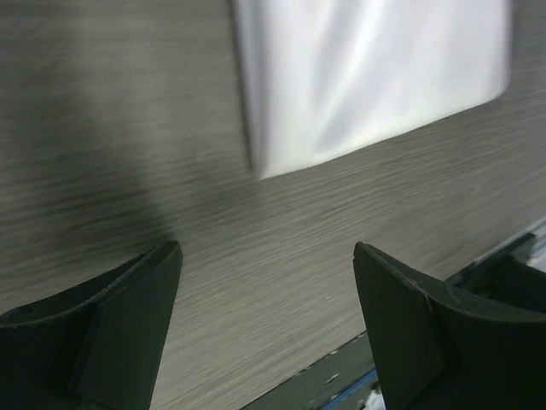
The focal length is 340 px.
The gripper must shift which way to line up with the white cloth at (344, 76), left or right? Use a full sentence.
The side of the gripper that the white cloth at (344, 76) is on is the right.
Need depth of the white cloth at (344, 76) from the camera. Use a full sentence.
In this image, the depth of the white cloth at (344, 76) is roughly 0.16 m.
